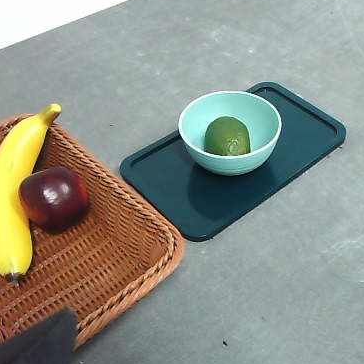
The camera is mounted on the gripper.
forward reach from fingertips to the dark maroon fruit near (x=53, y=198) (cm) = 31.1
fingertip-to-dark maroon fruit near (x=53, y=198) lateral offset (cm; use signs: + is left) = +18.7
fingertip distance (the banana near (x=8, y=200)) (cm) = 40.9
